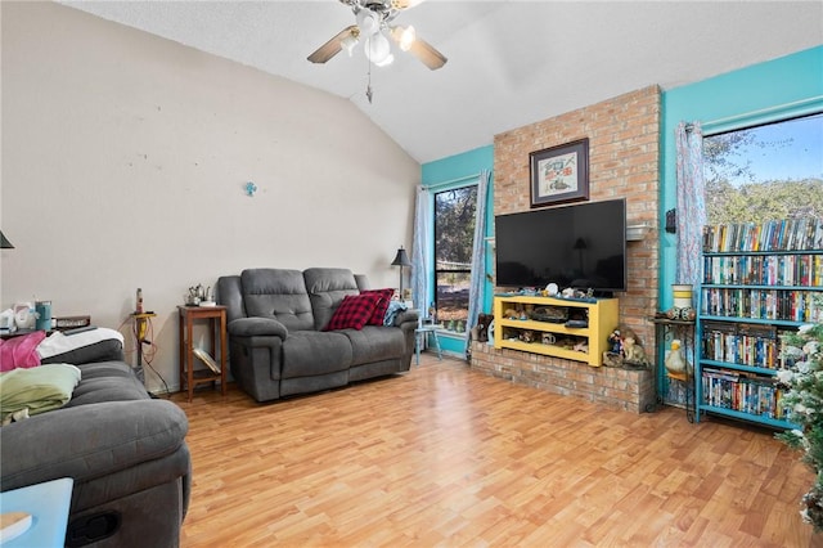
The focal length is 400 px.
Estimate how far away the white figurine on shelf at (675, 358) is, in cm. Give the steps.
Opposite edges: (673, 339), (686, 378)
True size ≈ 30.7 cm
Size in the image = √((686 − 673)² + (378 − 339)²) = 41 px
Depth = focal length × true size ÷ size in the image = 400 × 30.7 ÷ 41 = 299.5 cm
